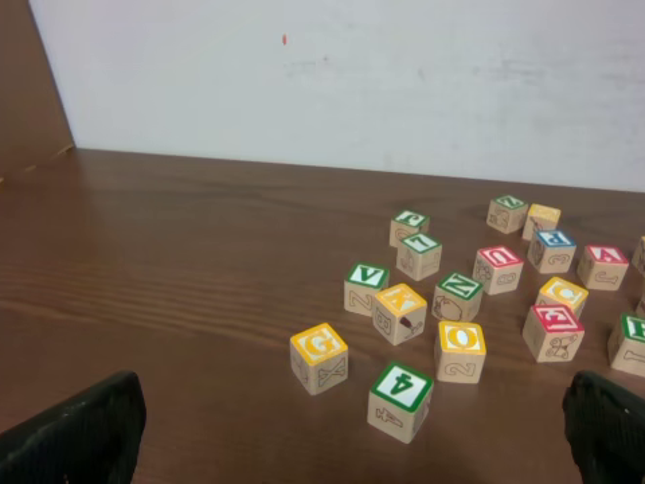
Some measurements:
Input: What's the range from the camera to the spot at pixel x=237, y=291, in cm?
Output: Maybe 39.0 centimetres.
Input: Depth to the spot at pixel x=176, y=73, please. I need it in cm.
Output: About 61.3 centimetres from the camera.
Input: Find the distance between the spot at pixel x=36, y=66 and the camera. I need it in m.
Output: Its depth is about 0.630 metres.
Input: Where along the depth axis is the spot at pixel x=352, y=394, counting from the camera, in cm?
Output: About 29.3 centimetres.
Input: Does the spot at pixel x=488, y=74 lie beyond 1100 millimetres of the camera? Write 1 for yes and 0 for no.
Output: 0
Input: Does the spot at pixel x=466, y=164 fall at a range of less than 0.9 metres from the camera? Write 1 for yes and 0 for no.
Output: 1
